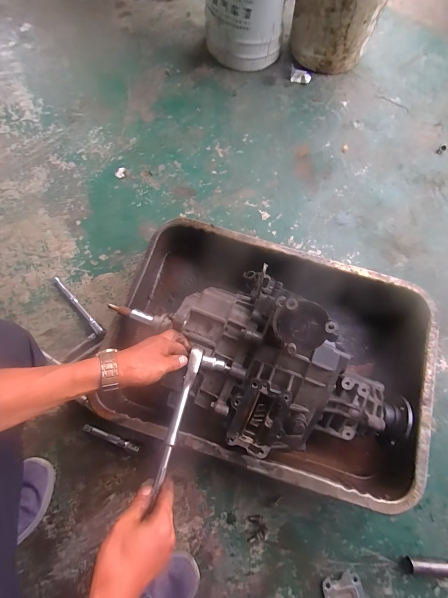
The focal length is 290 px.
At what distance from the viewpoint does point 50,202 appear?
2.522 ft

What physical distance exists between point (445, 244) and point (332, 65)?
65.3 centimetres

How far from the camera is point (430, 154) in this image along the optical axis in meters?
0.84

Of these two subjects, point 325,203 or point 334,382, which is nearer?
point 334,382

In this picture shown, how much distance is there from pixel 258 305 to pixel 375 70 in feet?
3.15

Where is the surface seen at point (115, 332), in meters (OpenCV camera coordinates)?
(-0.215, 0.067, 0.567)

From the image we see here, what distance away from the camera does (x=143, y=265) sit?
614 mm

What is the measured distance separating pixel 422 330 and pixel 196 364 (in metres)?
0.47

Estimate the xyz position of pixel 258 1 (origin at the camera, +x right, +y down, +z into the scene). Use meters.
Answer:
(0.089, -0.765, 0.740)

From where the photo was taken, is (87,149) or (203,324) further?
(87,149)

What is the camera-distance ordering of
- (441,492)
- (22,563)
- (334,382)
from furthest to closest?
(441,492) → (22,563) → (334,382)

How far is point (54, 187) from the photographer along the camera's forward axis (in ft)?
2.57

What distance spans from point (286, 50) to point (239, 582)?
1.45 m

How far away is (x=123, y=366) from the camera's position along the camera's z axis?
367 millimetres

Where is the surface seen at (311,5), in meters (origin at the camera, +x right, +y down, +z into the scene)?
(0.238, -0.799, 0.783)

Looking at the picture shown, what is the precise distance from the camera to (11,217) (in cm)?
74.5

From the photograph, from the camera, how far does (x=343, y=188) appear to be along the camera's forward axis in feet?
2.60

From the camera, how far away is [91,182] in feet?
2.57

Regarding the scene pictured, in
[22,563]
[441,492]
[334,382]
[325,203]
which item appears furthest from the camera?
[325,203]

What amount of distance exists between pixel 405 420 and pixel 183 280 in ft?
1.74

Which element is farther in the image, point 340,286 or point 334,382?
point 340,286

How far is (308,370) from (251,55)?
3.102ft

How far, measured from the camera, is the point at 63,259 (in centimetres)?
71.8
